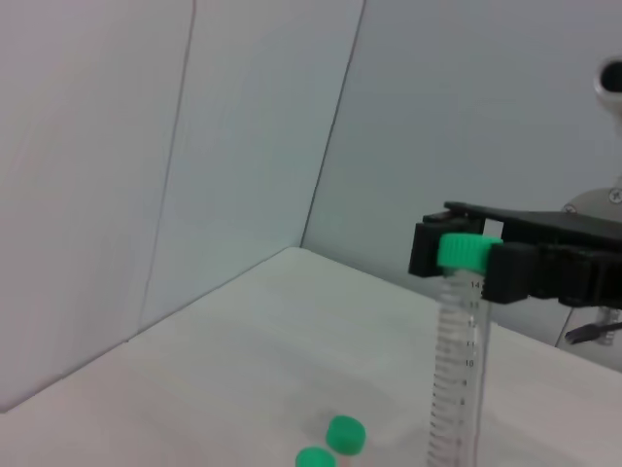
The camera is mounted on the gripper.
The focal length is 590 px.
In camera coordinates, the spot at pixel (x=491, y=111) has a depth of 765 mm.
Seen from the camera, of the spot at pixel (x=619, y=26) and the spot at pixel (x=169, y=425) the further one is the spot at pixel (x=619, y=26).
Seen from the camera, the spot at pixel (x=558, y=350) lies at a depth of 790 mm.
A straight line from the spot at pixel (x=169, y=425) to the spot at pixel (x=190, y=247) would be 191 mm long.
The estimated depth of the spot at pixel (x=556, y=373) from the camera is 724 mm.
